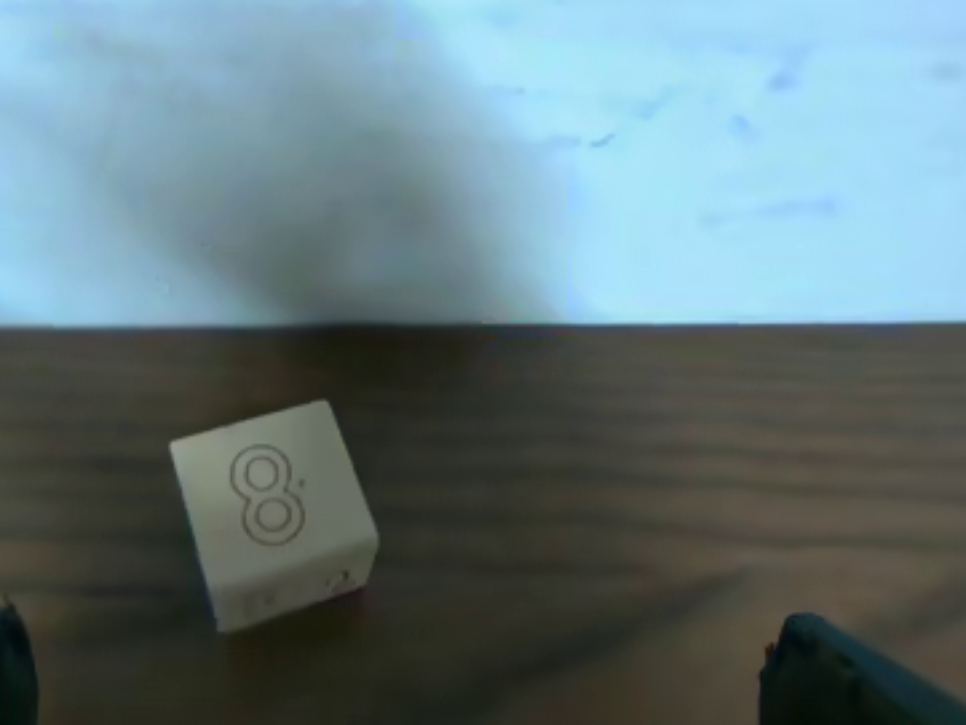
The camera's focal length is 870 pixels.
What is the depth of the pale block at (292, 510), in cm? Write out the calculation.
True size ~ 3.0 cm
Opposite edges: (195, 538), (360, 491)
Apparent size = sqrt((360 - 195)**2 + (538 - 491)**2) = 172 px
Distance = focal length * true size / apparent size = 870 * 3.0 / 172 = 15.2 cm
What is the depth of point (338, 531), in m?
0.153
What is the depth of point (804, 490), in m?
0.205
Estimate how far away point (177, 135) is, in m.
0.158
